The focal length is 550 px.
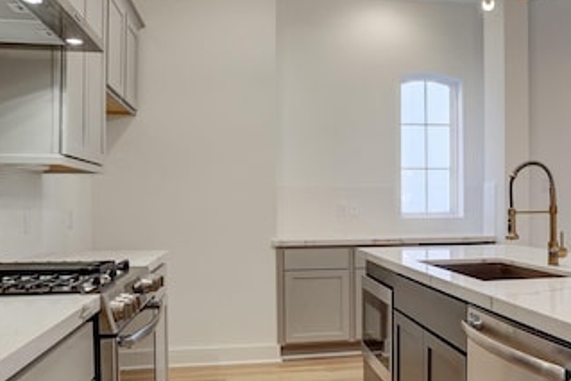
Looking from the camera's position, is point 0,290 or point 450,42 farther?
point 450,42

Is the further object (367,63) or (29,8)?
(367,63)

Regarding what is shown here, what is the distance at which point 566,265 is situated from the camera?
203cm

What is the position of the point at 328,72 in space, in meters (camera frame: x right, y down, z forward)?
(0.38, -0.98, 4.62)

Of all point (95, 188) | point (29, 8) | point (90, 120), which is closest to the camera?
point (29, 8)

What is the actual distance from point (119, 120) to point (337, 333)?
2.16 m

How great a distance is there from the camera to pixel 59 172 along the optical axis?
10.5 feet

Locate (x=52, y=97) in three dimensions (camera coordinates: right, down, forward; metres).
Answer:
(-0.93, -0.37, 2.45)

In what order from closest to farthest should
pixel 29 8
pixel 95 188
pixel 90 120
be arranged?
1. pixel 29 8
2. pixel 90 120
3. pixel 95 188

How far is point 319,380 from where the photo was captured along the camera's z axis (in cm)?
354

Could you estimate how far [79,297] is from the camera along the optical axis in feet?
5.15

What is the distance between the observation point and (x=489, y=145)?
4395 mm

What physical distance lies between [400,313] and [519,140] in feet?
8.21

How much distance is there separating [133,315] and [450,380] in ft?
3.49

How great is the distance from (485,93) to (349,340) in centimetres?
237

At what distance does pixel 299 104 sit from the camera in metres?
4.60

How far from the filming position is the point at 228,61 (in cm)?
412

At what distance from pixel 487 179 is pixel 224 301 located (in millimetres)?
2370

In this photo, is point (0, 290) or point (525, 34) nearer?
point (0, 290)

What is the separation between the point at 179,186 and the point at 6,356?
10.2 feet

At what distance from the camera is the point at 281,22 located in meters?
4.61

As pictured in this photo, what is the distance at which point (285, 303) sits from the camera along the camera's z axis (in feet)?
13.2

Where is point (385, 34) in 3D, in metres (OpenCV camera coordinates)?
(0.88, -1.33, 4.67)
